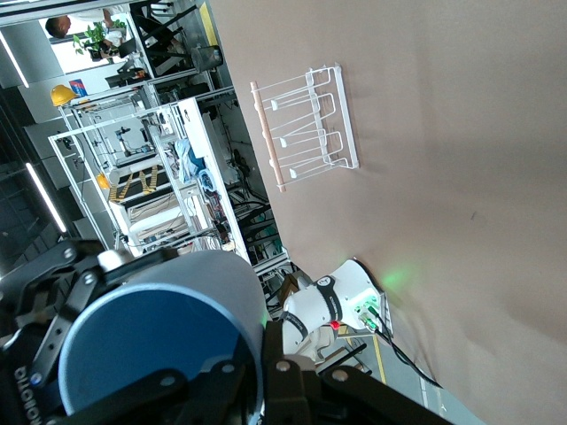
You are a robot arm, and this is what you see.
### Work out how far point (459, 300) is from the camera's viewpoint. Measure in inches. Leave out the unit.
26

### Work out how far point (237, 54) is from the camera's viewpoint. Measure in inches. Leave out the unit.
49

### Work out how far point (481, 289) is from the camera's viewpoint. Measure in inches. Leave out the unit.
23

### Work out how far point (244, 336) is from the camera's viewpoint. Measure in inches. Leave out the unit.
5

